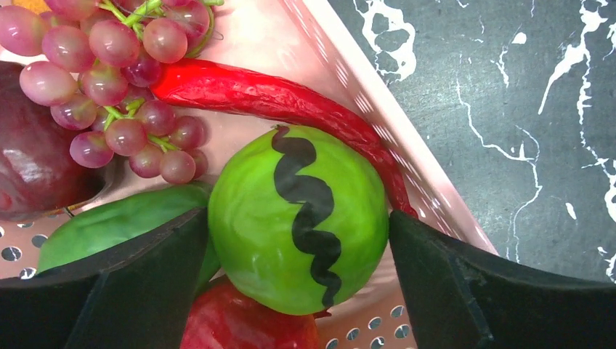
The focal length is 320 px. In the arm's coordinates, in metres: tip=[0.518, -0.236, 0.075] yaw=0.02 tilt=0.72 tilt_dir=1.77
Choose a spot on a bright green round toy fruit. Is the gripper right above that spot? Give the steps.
Bright green round toy fruit: at (300, 221)
Where the gripper would land: (297, 214)
Gap right in the picture ≈ 0.008 m
Gap up in the picture ≈ 0.009 m (measured in the arm's xy plane; from this camera angle, the point appears below the landing spot)
Picture right, in the arm's axes = (cos(yaw), sin(yaw)) = (cos(0.02), sin(0.02)) = (1.000, 0.020)
Picture up, in the arm's axes = (-sin(yaw), cos(yaw)) = (-0.020, 1.000)
Move = gap right × picture right + gap up × picture up = 0.008 × (1.000, 0.020) + 0.009 × (-0.020, 1.000) = (0.008, 0.009) m
Target = tip + move = (0.518, -0.236) + (0.008, 0.009) = (0.526, -0.227) m
Length of the move = √(0.008² + 0.009²) = 0.012 m
Lined up (within 0.02 m)? 0.012 < 0.02, so yes
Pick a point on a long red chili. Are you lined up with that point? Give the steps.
Long red chili: at (200, 83)
Where the gripper would land: (297, 214)
Gap right in the picture ≈ -0.053 m
Gap up in the picture ≈ 0.063 m
Picture right, in the arm's axes = (cos(yaw), sin(yaw)) = (cos(0.02), sin(0.02)) = (1.000, 0.020)
Picture up, in the arm's axes = (-sin(yaw), cos(yaw)) = (-0.020, 1.000)
Move = gap right × picture right + gap up × picture up = -0.053 × (1.000, 0.020) + 0.063 × (-0.020, 1.000) = (-0.054, 0.062) m
Target = tip + move = (0.518, -0.236) + (-0.054, 0.062) = (0.464, -0.174) m
Length of the move = √((-0.054)² + 0.062²) = 0.082 m
Lined up (within 0.02 m)? 0.082 ≥ 0.02, so no
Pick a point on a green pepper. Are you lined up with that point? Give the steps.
Green pepper: at (112, 223)
Where the gripper would land: (297, 214)
Gap right in the picture ≈ -0.086 m
Gap up in the picture ≈ -0.004 m
Picture right, in the arm's axes = (cos(yaw), sin(yaw)) = (cos(0.02), sin(0.02)) = (1.000, 0.020)
Picture up, in the arm's axes = (-sin(yaw), cos(yaw)) = (-0.020, 1.000)
Move = gap right × picture right + gap up × picture up = -0.086 × (1.000, 0.020) + (-0.004) × (-0.020, 1.000) = (-0.086, -0.006) m
Target = tip + move = (0.518, -0.236) + (-0.086, -0.006) = (0.432, -0.242) m
Length of the move = √((-0.086)² + (-0.006)²) = 0.086 m
Lined up (within 0.02 m)? 0.086 ≥ 0.02, so no
